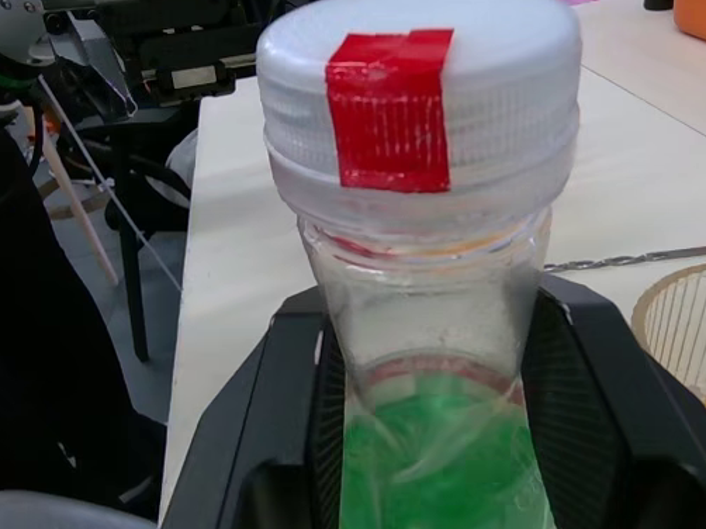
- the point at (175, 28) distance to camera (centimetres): 21.3
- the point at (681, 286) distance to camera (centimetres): 16.3
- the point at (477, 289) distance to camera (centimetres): 7.0
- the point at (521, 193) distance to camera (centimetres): 6.1
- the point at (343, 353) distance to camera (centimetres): 8.3
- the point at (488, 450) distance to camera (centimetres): 9.0
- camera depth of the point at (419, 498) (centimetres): 9.3
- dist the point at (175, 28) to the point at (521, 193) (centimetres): 19.4
